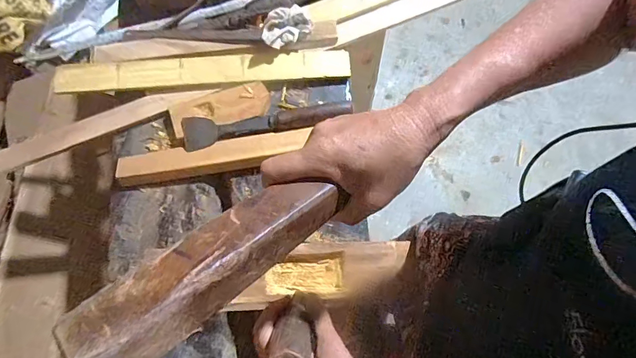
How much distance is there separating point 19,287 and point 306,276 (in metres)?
0.670

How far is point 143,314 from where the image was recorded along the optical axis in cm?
20.5

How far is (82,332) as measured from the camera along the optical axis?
0.198 metres

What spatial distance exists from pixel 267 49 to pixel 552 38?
465 mm

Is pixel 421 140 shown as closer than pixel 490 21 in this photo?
Yes

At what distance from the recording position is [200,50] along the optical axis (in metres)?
0.649

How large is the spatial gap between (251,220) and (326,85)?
0.447 meters

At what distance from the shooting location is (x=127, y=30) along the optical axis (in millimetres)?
679

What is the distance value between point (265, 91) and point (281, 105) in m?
0.033

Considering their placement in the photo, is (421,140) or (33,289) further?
(33,289)

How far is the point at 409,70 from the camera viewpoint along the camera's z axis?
145.5 centimetres

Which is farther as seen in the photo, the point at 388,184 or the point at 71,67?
the point at 71,67

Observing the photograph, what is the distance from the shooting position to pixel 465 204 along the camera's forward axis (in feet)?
4.353

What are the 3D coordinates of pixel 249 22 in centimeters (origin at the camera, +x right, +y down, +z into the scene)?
(-11.5, -26.2, 65.4)

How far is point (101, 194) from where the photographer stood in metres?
0.980

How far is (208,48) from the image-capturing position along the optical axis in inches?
25.59

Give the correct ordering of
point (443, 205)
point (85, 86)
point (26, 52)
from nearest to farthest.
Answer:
1. point (85, 86)
2. point (26, 52)
3. point (443, 205)

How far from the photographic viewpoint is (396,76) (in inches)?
56.63

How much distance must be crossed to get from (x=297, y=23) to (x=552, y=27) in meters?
0.448

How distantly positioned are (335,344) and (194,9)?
0.606m

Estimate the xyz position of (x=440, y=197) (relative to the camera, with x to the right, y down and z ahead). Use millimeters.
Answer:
(417, 62, 1336)

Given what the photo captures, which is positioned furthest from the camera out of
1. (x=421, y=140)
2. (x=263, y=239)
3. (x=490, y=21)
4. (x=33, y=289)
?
(x=490, y=21)

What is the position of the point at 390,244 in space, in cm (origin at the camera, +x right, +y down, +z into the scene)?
(10.3, 9.3, 55.8)
